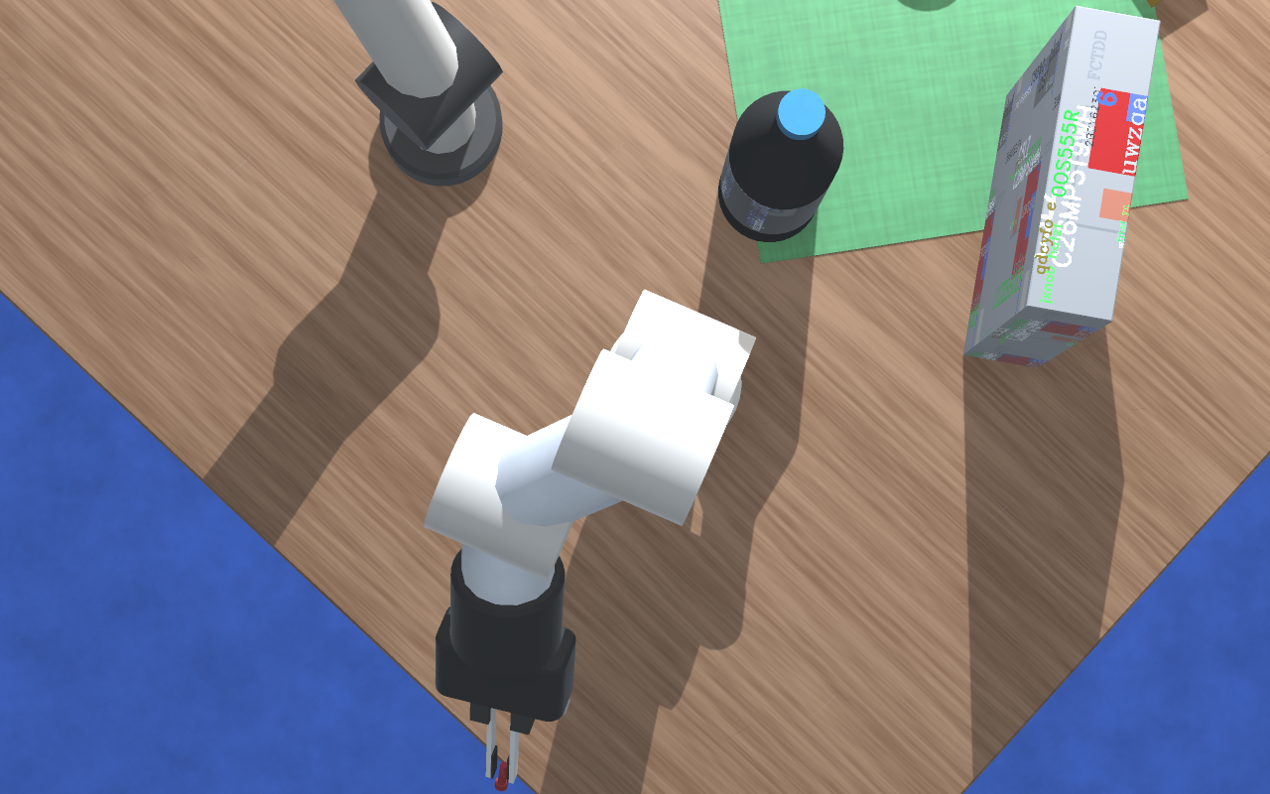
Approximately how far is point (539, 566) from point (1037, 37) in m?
0.639

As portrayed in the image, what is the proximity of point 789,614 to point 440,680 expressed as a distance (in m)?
0.310

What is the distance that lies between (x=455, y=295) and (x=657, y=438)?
0.489 m

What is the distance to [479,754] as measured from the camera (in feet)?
9.120

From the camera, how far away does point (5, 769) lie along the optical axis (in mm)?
2768

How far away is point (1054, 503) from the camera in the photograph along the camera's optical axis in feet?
6.496

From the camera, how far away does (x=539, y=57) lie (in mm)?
2004

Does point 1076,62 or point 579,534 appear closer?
point 1076,62

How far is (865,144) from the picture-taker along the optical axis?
6.564ft

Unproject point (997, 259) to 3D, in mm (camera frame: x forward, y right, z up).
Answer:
(1886, 256, 97)

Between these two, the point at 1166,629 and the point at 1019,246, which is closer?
the point at 1019,246

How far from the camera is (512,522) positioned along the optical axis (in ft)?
5.347

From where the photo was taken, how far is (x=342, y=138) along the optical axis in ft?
6.545

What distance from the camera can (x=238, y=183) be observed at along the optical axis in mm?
1990

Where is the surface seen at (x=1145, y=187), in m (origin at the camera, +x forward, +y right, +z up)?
(2.002, 0.383, 0.158)

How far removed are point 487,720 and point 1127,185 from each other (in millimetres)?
557
